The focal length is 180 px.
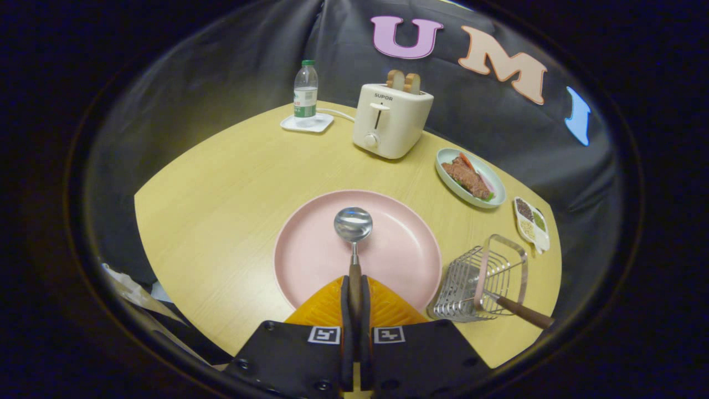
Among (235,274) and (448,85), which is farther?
(448,85)

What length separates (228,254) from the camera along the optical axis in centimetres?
20.4

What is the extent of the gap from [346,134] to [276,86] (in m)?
0.557

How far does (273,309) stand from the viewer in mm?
168

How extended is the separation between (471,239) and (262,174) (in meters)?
0.415

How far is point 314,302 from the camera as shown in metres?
0.103

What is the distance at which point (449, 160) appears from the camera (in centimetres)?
40.9

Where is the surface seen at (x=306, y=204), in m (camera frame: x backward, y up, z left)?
(-0.240, 0.003, 0.070)

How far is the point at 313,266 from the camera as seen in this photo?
0.210 meters

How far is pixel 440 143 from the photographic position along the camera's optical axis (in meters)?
0.500

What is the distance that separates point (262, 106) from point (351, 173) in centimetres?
69.9

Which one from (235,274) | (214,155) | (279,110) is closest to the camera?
(235,274)

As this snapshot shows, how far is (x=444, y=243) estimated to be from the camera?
261 millimetres

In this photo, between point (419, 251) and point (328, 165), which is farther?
point (328, 165)

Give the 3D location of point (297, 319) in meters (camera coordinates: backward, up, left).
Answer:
(-0.080, -0.074, 0.035)

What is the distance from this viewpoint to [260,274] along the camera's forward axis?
0.196 meters

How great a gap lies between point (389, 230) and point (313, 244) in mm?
110
